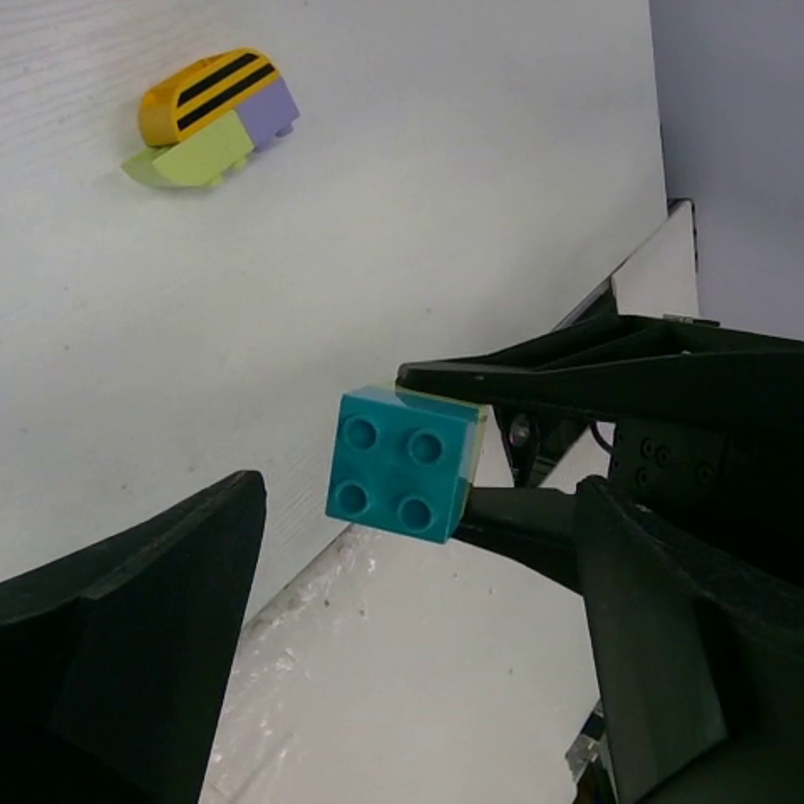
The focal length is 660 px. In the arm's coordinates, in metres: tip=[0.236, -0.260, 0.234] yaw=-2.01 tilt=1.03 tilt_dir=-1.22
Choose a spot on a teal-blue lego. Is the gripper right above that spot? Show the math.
Teal-blue lego: pixel (406, 448)
Spot straight below the gripper: (55, 378)
Gap right in the image ≈ 0.002 m
Gap up in the image ≈ 0.009 m, ignoring height (the point only appears below the landing spot because of the viewpoint)
Image right, in the arm's axes = (cos(yaw), sin(yaw)) = (cos(-2.01), sin(-2.01)) = (-0.425, -0.905)
Image up, in the arm's axes = (-sin(yaw), cos(yaw)) = (0.905, -0.425)
Move = gap right × image right + gap up × image up = 0.002 × (-0.425, -0.905) + 0.009 × (0.905, -0.425) = (0.007, -0.006) m
New position = tip + move = (0.236, -0.260) + (0.007, -0.006) = (0.243, -0.266) m
Distance to move = √(0.007² + (-0.006)²) = 0.009 m
Lined up (within 0.02 m)? 0.009 < 0.02, so yes
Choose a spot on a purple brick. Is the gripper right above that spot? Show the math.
Purple brick: pixel (268, 113)
Spot straight below the gripper: (55, 378)
Gap right in the image ≈ 0.091 m
Gap up in the image ≈ 0.118 m
Image right, in the arm's axes = (cos(yaw), sin(yaw)) = (cos(-2.01), sin(-2.01)) = (-0.425, -0.905)
Image up, in the arm's axes = (-sin(yaw), cos(yaw)) = (0.905, -0.425)
Move = gap right × image right + gap up × image up = 0.091 × (-0.425, -0.905) + 0.118 × (0.905, -0.425) = (0.068, -0.133) m
New position = tip + move = (0.236, -0.260) + (0.068, -0.133) = (0.304, -0.393) m
Distance to move = √(0.068² + (-0.133)²) = 0.149 m
Lined up (within 0.02 m)? 0.149 ≥ 0.02, so no
